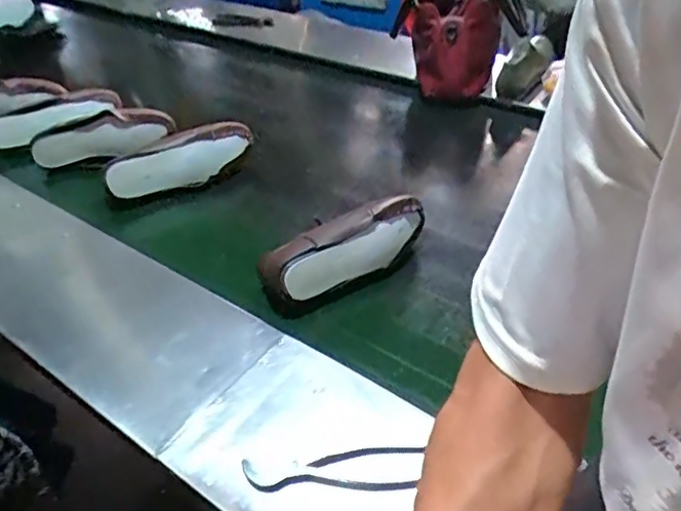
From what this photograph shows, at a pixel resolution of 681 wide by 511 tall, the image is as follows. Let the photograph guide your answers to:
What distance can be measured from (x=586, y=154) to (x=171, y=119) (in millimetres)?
1065

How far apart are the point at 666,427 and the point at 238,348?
1.839ft

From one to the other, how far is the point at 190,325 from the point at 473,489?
0.535 m

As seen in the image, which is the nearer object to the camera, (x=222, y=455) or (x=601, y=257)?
(x=601, y=257)

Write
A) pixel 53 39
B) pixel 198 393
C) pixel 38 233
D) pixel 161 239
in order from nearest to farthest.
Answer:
pixel 198 393
pixel 38 233
pixel 161 239
pixel 53 39

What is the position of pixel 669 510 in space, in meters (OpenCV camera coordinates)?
(0.163, 0.127, 0.295)

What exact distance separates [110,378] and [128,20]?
167.7 cm

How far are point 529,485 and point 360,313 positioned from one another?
1.754 feet

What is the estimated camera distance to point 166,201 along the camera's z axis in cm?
111.9

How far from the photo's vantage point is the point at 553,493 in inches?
13.48

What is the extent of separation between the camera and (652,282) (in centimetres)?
27.5

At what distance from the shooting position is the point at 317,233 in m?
0.885

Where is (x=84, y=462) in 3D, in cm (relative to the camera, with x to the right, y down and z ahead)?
(-45.4, 36.7, 105.5)

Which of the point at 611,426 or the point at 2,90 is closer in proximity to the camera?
the point at 611,426

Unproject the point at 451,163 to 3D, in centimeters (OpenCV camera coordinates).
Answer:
(24.0, -19.8, 128.1)

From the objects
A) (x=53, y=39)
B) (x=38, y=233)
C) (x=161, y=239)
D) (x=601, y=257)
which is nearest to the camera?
(x=601, y=257)

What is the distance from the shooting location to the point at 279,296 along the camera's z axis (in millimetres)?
836

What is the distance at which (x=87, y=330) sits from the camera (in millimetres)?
801

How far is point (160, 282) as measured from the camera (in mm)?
863

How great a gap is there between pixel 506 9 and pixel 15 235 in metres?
1.097

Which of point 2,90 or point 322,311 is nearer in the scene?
point 322,311

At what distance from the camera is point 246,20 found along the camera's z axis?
1766mm

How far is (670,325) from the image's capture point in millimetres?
273
